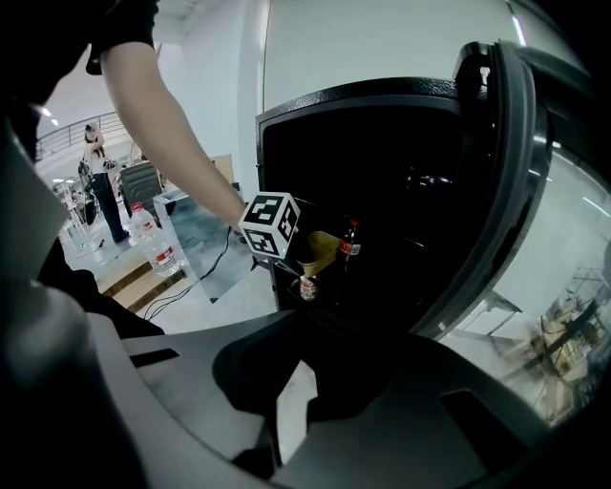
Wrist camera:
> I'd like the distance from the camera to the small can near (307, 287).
43.3 centimetres.
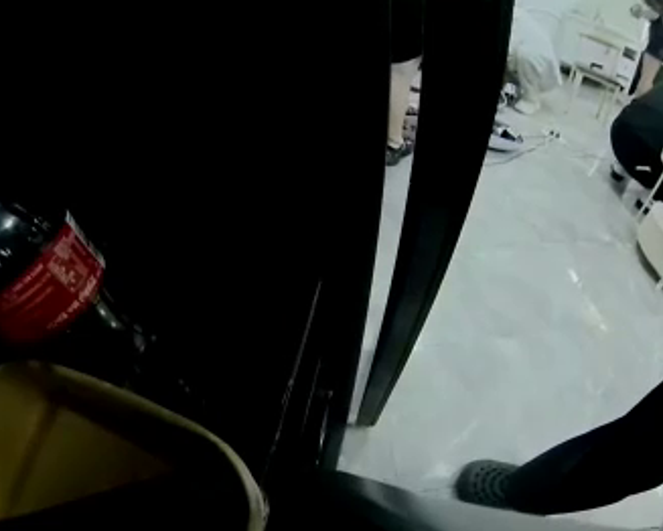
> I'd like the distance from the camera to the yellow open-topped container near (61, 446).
9.4 centimetres.
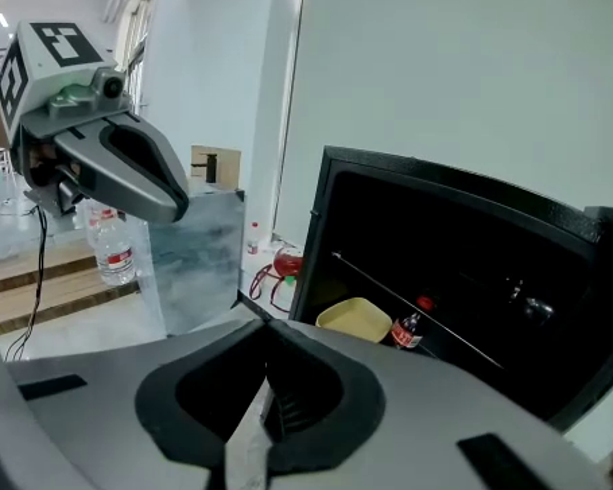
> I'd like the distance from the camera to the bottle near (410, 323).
37.9 centimetres.
